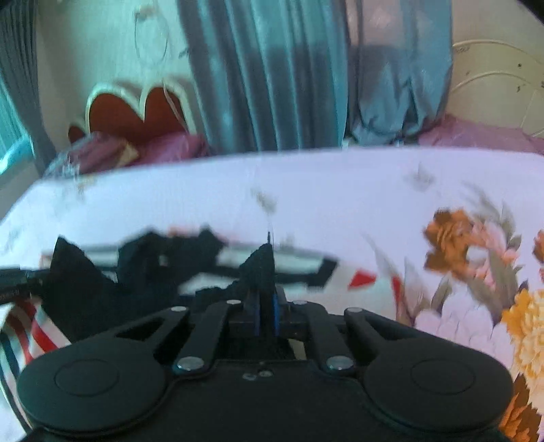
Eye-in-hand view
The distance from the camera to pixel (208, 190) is 382 mm.
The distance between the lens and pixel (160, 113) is 1428 mm.
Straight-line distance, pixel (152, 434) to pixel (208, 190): 370 mm.
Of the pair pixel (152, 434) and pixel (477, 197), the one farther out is pixel (477, 197).
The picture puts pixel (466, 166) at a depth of 298 mm.
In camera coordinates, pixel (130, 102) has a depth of 1400 mm.
